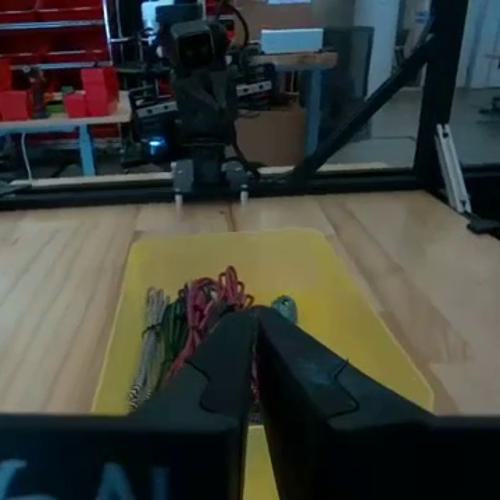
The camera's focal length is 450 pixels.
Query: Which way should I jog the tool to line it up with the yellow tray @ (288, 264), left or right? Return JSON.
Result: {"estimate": "right"}
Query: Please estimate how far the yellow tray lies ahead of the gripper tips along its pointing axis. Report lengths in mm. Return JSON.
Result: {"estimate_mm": 332}
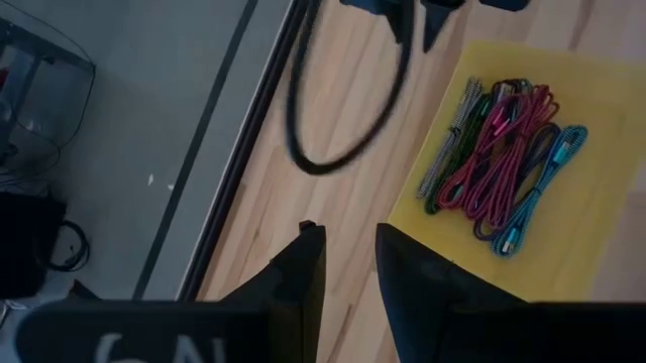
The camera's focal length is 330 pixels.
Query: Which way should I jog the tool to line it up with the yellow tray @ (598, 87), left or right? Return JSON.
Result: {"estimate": "right"}
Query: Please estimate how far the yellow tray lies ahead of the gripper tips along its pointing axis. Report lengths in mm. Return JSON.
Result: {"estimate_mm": 287}
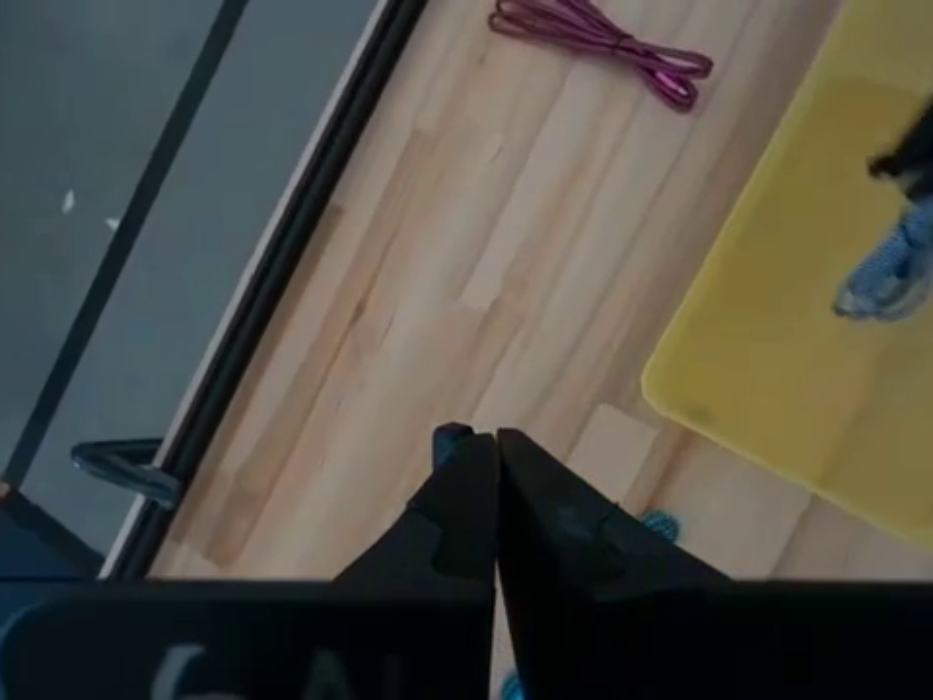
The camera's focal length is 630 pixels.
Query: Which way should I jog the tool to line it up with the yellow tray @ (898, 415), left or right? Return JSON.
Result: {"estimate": "right"}
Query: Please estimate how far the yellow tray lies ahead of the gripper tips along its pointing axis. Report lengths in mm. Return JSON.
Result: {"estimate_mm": 233}
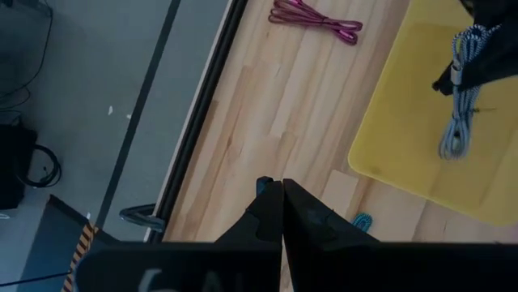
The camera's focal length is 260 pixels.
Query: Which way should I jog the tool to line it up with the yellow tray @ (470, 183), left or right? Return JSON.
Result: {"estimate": "right"}
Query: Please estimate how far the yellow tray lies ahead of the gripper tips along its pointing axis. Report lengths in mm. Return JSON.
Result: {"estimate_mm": 216}
